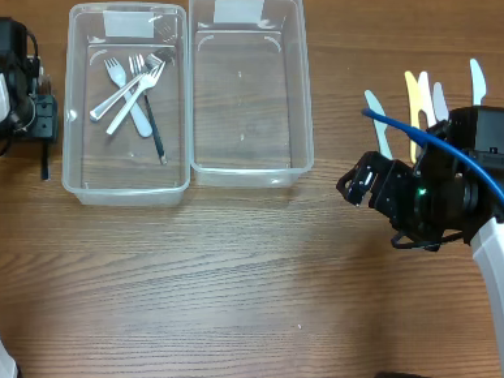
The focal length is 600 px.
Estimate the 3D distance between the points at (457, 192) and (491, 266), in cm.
7.4
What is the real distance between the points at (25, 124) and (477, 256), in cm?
59.2
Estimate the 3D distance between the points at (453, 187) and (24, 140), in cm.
58.7
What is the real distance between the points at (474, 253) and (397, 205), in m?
0.158
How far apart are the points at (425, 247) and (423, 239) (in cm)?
3.0
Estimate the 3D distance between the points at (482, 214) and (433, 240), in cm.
19.4
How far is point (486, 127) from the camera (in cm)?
58.9
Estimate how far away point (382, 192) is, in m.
0.688
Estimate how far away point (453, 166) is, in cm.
62.9
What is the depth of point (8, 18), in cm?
75.8
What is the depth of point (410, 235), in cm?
71.2
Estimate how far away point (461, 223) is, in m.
0.563
